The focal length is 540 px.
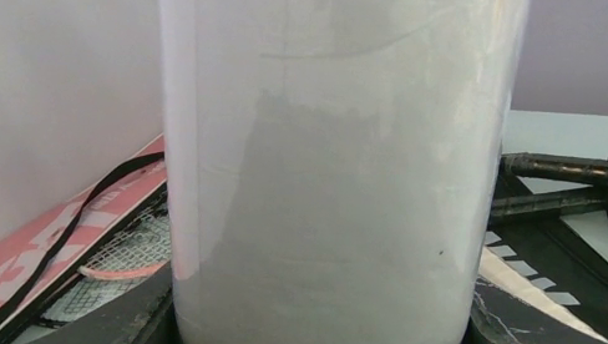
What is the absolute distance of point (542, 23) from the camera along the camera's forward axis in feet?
2.387

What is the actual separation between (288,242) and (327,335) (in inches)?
0.65

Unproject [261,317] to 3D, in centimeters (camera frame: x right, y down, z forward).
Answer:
(-0.6, 2.2, 8.1)

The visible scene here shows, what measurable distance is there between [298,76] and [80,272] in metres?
0.566

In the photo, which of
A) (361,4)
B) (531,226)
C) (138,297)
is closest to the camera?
(361,4)

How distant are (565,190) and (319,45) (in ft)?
1.633

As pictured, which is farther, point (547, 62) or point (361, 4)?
point (547, 62)

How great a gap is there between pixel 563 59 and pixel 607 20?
74 millimetres

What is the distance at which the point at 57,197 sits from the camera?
74.3 cm

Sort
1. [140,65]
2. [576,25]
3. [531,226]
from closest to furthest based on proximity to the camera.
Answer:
[531,226]
[576,25]
[140,65]

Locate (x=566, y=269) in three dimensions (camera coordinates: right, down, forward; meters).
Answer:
(0.217, 0.081, 0.429)

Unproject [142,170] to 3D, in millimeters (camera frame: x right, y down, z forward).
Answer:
(-222, -2, 751)

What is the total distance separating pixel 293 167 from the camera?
72 millimetres

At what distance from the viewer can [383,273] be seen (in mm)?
78

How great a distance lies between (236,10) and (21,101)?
28.20 inches

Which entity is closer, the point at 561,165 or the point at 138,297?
the point at 138,297

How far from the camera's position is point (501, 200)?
0.511 m

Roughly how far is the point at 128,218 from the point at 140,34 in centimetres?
30.9

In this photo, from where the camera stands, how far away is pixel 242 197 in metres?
0.076

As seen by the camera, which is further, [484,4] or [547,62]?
[547,62]

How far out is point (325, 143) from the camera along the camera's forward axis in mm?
70

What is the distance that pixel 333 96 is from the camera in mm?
68

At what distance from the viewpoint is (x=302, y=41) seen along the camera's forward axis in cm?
6.6
